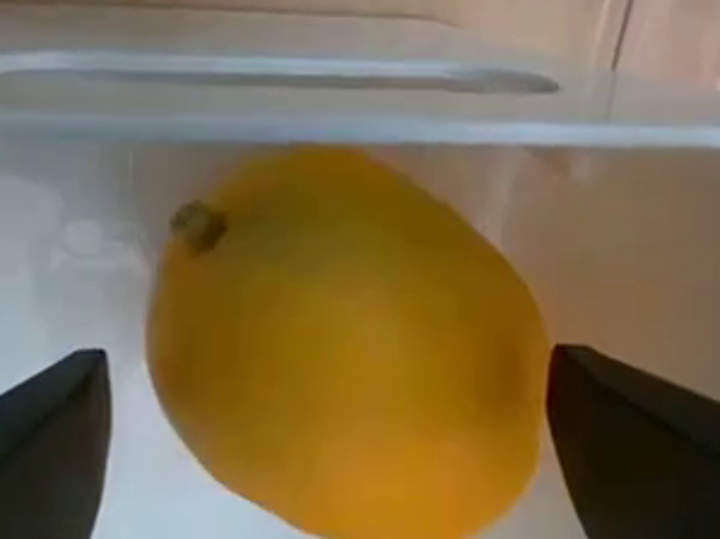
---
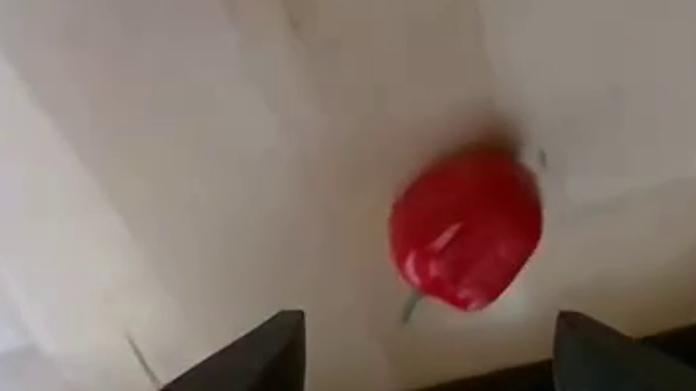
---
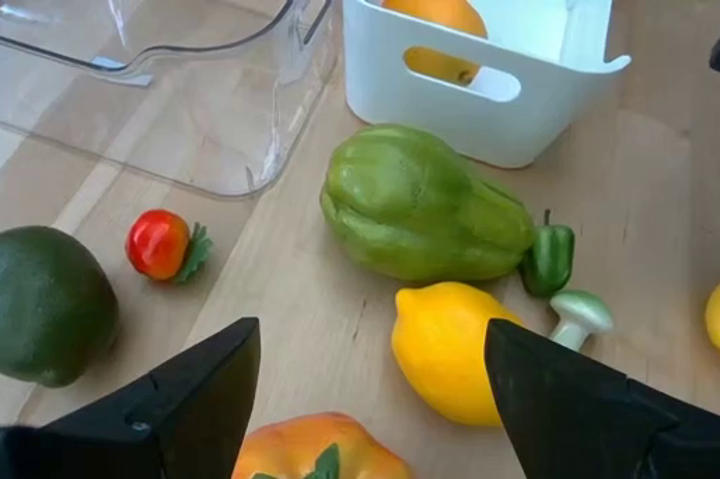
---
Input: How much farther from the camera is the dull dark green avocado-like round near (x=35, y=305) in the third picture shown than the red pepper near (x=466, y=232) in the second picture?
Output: 0.034 metres.
